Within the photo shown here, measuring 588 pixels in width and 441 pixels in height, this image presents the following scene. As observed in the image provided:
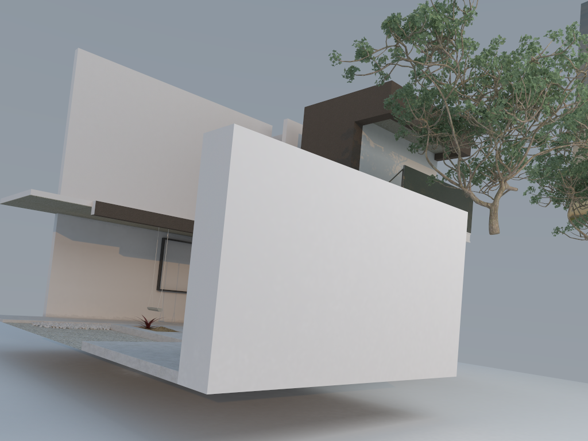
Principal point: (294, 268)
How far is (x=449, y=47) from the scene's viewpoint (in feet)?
27.1

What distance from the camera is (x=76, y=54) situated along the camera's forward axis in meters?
11.0

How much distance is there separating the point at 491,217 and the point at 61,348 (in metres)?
9.19

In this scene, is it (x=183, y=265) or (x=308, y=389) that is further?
(x=183, y=265)

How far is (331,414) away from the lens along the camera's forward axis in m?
6.90

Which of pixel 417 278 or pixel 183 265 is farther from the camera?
pixel 183 265

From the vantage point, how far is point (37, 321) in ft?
31.0

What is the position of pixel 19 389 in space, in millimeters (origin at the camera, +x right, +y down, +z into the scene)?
(-3632, 1602, 6702)

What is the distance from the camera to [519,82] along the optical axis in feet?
25.5

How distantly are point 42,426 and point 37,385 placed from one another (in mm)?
2187

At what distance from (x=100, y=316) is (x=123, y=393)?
4749 millimetres

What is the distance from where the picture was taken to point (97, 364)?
9.36 metres

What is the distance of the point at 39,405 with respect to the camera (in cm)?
599

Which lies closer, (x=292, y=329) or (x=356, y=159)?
(x=292, y=329)

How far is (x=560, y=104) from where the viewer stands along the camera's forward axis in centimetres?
822

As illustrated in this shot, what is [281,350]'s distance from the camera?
488 cm

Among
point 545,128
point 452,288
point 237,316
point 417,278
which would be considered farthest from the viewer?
point 545,128

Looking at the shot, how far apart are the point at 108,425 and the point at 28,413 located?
954mm

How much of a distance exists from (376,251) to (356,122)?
22.2ft

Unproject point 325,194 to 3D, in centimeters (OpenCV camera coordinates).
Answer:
(33, -77, 527)

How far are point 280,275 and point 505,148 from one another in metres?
6.37

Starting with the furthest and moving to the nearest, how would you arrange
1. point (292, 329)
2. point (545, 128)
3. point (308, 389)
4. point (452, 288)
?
point (545, 128) → point (308, 389) → point (452, 288) → point (292, 329)

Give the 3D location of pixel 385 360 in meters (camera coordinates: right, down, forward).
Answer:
(1.08, 1.09, 6.02)
